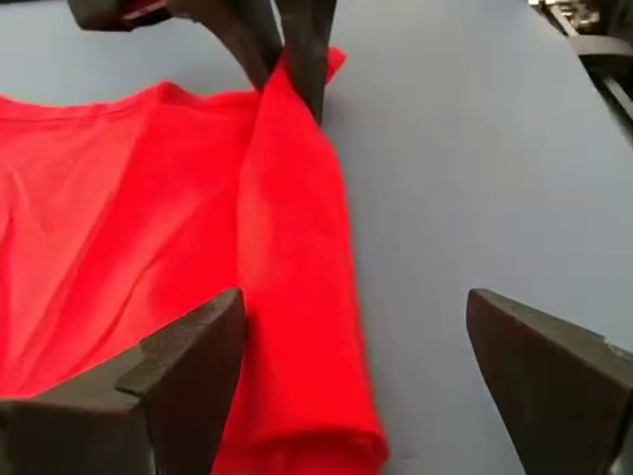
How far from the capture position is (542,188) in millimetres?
179

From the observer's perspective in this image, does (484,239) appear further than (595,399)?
Yes

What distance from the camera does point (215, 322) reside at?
8.4cm

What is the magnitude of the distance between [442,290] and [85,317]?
0.130 m

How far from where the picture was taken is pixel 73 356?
0.145 m

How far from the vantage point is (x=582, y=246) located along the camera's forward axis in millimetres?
155

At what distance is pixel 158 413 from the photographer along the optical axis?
6.2cm

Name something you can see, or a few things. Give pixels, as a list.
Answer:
- narrow roll (294, 251)

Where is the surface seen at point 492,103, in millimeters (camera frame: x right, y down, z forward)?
(94, -72, 228)

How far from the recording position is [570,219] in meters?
0.164

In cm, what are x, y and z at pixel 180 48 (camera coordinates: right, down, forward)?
(-10.4, -14.3, 32.4)

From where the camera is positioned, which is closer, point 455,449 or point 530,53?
point 455,449

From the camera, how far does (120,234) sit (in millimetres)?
183

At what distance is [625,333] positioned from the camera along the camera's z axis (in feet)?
0.425

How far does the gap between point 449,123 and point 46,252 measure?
19.8cm

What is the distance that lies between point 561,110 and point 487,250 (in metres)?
0.108

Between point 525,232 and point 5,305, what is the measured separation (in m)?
0.203

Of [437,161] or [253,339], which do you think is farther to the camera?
[437,161]
